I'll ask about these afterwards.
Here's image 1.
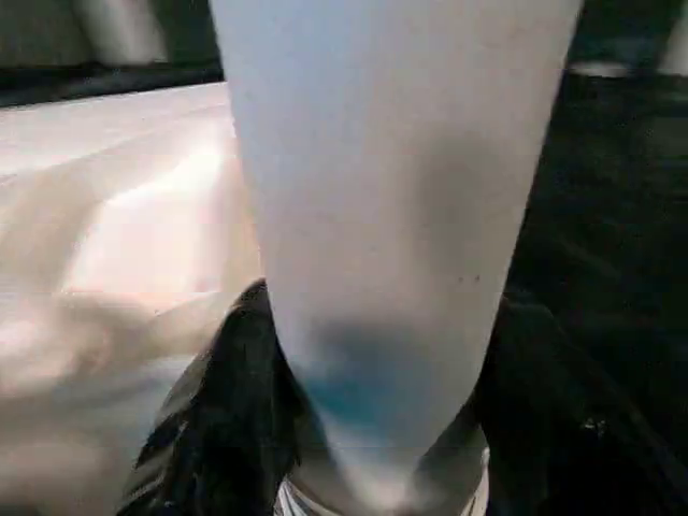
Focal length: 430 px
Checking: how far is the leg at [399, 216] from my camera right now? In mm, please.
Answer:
That's 51 mm.
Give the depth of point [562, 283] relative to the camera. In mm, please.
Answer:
Roughly 225 mm from the viewpoint.
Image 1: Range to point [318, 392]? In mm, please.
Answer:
Roughly 72 mm from the viewpoint.
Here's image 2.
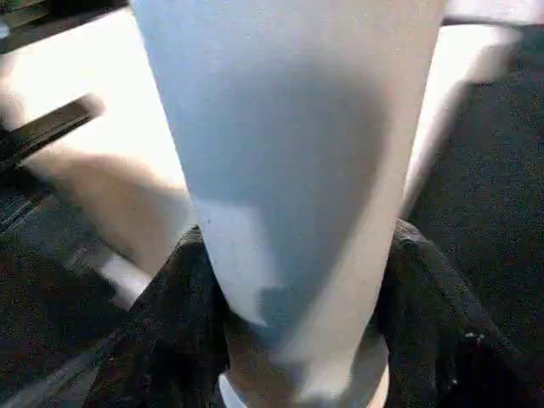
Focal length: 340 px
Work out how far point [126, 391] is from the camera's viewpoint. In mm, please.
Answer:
Around 50 mm.
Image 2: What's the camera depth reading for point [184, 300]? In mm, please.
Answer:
About 63 mm.
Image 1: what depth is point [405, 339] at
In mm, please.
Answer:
Its depth is about 62 mm.
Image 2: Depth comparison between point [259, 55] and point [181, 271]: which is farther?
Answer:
Point [181, 271] is more distant.
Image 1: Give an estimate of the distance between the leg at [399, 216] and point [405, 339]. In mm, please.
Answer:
It comes to 20 mm.
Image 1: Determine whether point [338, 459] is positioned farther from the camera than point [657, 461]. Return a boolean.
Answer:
True
